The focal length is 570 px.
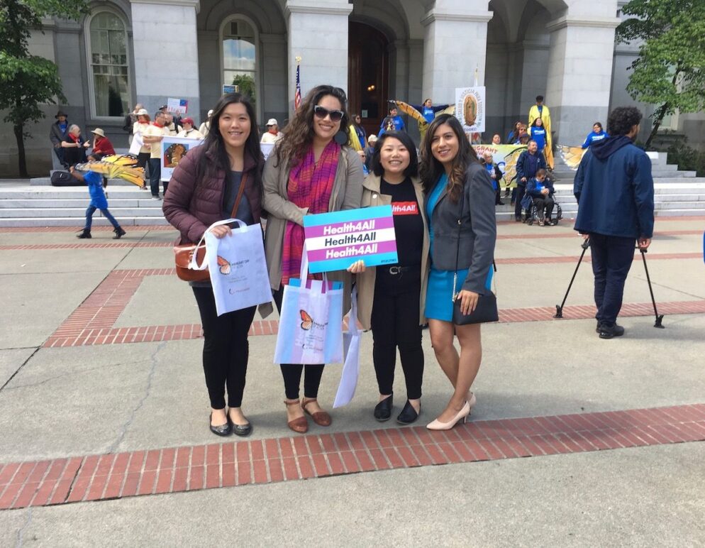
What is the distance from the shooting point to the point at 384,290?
3508mm

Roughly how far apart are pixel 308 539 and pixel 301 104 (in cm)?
233

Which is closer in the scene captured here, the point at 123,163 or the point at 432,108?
the point at 123,163

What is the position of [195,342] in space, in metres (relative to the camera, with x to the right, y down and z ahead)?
(-1.41, 0.61, 5.15)

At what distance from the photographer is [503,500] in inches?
114

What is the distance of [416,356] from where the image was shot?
364cm

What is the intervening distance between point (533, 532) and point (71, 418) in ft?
9.47

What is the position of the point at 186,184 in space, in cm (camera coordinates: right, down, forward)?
(-95, -51, 328)

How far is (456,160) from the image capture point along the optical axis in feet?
10.9

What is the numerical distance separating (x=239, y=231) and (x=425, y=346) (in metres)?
2.54

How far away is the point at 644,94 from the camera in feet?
63.2

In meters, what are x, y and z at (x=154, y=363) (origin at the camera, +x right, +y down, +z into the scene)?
(-1.62, 0.73, 4.68)

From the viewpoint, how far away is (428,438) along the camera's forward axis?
139 inches

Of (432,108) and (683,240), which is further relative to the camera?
(432,108)

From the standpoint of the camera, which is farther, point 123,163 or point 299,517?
point 123,163

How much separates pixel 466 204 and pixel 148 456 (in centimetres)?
233

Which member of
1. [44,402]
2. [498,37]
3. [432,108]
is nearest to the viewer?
[44,402]

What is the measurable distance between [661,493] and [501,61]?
2235 cm

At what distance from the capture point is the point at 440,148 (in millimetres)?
3326

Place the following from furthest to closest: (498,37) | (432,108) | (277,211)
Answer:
1. (498,37)
2. (432,108)
3. (277,211)

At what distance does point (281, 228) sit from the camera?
339 centimetres

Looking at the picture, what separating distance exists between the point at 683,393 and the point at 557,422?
1155 millimetres

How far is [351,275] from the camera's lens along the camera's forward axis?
350 centimetres
